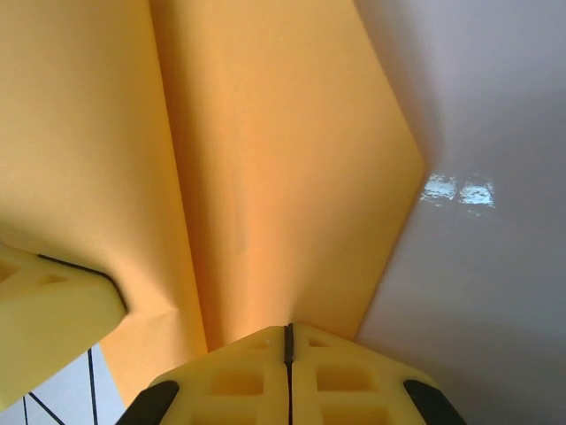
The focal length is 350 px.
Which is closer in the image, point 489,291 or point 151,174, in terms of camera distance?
point 489,291

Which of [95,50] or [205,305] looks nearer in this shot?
[95,50]

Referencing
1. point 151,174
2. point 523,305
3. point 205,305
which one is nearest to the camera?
point 523,305

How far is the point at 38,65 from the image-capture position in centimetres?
7.6

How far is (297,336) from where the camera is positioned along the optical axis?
3.21 inches

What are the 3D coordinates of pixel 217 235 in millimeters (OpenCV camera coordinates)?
(-18, 5, 96)

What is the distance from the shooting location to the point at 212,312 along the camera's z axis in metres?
0.106

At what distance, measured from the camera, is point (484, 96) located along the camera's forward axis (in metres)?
0.062

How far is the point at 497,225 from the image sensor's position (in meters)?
0.063

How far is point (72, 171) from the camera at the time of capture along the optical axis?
84 millimetres

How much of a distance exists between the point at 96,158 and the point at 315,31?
5.8 centimetres

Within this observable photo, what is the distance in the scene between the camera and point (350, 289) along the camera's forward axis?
8.0 cm

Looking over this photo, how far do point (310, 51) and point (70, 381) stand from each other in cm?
20.9

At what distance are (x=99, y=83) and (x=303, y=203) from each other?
5.3 cm

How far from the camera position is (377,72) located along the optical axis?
0.068 m

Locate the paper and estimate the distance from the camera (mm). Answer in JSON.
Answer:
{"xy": [274, 159], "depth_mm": 81}

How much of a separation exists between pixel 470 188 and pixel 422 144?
0.040ft

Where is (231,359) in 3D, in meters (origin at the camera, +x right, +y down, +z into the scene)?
(-0.011, 0.029, 0.072)
